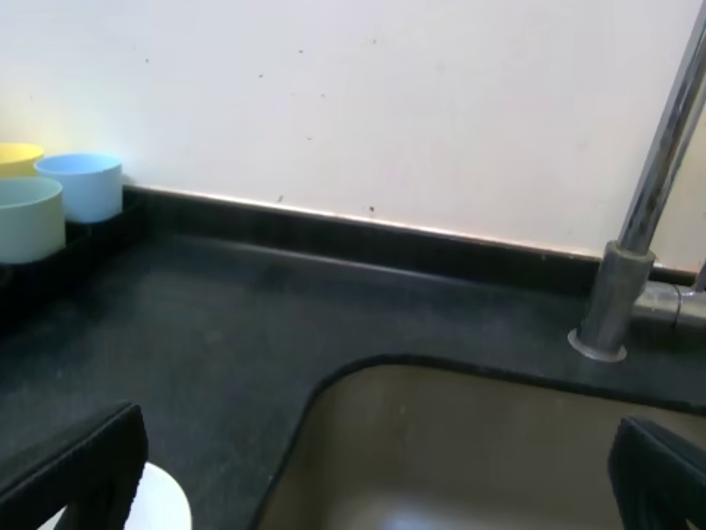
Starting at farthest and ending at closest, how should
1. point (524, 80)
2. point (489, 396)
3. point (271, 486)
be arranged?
point (524, 80)
point (489, 396)
point (271, 486)

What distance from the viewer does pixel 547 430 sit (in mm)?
340

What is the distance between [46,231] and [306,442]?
27.8 centimetres

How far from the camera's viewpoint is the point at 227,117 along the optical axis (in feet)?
1.65

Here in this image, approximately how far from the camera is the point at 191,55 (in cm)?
48.6

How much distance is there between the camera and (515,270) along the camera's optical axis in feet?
1.60

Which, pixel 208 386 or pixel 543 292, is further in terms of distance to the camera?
pixel 543 292

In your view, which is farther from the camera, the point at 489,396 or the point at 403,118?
the point at 403,118

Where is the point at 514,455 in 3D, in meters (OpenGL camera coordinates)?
(0.112, -0.132, -0.324)

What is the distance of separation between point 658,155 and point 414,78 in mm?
223

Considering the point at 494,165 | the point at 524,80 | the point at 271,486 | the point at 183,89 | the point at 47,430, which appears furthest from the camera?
the point at 183,89

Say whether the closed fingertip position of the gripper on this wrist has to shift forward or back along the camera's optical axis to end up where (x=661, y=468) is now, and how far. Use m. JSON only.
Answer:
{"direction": "back", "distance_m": 0.022}

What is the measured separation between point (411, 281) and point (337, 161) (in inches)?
5.72

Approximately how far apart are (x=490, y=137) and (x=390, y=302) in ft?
0.61

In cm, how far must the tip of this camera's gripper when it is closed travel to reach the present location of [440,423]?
25.8

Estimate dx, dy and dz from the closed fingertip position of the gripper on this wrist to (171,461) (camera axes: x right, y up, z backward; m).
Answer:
(-0.109, -0.080, -0.179)

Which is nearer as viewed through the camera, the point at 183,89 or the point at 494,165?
the point at 494,165

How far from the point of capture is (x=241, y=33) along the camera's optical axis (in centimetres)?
46.8

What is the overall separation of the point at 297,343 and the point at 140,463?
289mm

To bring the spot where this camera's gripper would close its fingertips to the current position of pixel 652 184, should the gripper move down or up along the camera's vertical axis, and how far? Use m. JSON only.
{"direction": "up", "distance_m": 0.091}

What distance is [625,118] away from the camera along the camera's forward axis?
1.400ft

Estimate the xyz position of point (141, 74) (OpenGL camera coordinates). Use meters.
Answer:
(-0.214, 0.194, -0.504)

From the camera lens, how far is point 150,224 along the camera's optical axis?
54.5 centimetres

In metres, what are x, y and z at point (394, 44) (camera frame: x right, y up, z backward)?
(0.039, 0.203, -0.443)

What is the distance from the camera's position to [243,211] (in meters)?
0.53

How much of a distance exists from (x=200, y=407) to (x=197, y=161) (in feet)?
1.00

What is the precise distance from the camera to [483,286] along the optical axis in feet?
1.63
